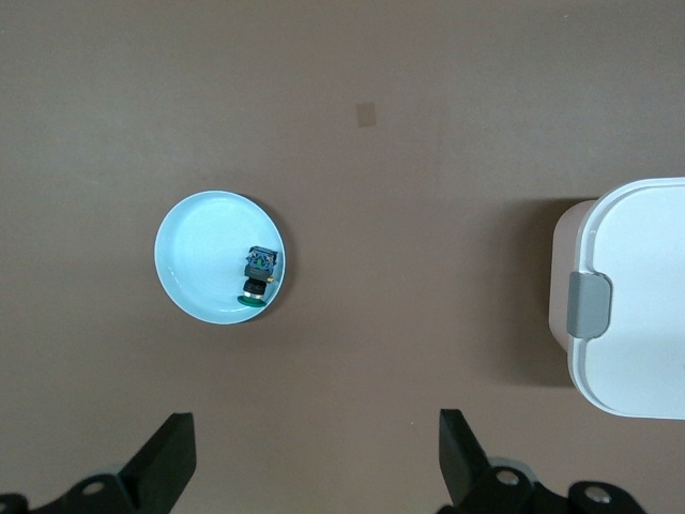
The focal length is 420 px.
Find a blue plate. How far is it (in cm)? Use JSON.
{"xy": [208, 232], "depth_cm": 57.4}
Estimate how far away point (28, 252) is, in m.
0.61
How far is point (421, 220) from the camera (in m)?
0.55
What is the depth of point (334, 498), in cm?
62.5
